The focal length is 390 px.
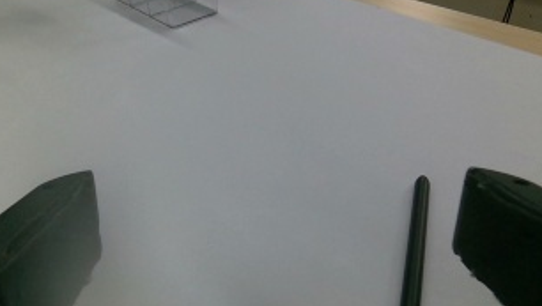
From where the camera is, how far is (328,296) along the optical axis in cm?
16.2

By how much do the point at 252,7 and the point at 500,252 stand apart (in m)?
0.373

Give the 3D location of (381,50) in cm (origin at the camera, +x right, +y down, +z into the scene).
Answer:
(9.2, -8.6, 33.1)

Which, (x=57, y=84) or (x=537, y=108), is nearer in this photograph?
(x=537, y=108)

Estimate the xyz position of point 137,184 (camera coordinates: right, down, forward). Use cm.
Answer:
(-7.5, 1.8, 21.1)

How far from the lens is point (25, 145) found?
237 mm

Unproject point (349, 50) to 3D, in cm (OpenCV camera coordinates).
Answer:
(6.6, -8.6, 33.1)

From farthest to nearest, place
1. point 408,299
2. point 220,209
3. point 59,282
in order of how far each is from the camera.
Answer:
point 220,209 > point 408,299 > point 59,282

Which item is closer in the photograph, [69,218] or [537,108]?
[69,218]

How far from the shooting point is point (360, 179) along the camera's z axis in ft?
0.704

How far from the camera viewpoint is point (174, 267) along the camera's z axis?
171 mm

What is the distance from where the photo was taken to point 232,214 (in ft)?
0.640

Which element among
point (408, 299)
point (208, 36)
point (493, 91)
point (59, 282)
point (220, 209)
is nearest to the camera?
point (59, 282)

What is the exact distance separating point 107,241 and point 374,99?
0.639 ft

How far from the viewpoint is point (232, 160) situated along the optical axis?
8.91 inches

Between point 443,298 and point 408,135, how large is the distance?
110 mm

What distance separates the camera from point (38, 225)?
0.190ft

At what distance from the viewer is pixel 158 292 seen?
0.162 metres

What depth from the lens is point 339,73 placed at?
30.3 cm

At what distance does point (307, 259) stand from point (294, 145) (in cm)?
8.0

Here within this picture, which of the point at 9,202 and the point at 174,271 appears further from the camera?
the point at 9,202

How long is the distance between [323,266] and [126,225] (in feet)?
0.324
